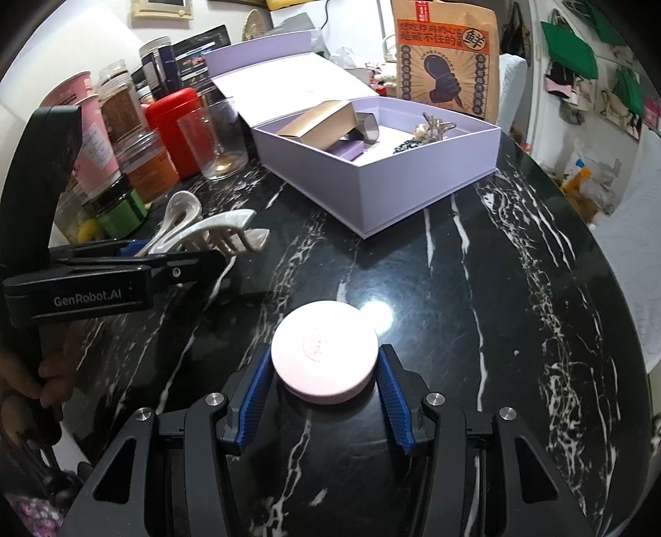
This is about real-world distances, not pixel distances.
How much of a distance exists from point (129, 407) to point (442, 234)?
26.7 cm

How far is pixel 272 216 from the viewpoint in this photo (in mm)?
232

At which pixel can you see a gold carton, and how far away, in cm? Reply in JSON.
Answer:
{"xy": [326, 120], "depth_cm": 24.1}

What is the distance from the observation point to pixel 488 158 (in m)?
0.220

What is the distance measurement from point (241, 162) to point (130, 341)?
274 millimetres

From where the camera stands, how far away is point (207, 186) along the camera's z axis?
31.6 centimetres

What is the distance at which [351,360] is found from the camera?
0.346 feet

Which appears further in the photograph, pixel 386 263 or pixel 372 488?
pixel 386 263

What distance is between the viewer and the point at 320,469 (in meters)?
0.095

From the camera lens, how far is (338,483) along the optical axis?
0.293 feet

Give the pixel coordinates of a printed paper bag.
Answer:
[446,58]

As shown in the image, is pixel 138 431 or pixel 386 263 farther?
pixel 386 263

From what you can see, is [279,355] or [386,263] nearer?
[279,355]

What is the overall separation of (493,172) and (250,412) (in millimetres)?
335

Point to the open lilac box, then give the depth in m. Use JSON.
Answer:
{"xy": [413, 182], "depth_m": 0.180}

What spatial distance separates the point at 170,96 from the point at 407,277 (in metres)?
0.423

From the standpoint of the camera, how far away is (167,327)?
0.163m

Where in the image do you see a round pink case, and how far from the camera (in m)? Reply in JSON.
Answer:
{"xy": [324, 357], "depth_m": 0.107}

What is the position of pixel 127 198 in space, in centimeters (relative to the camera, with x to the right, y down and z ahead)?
(-26.7, -11.2, 25.1)

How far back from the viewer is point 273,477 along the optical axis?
9.4 cm

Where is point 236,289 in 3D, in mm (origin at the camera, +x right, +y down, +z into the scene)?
(-65, 6, 177)
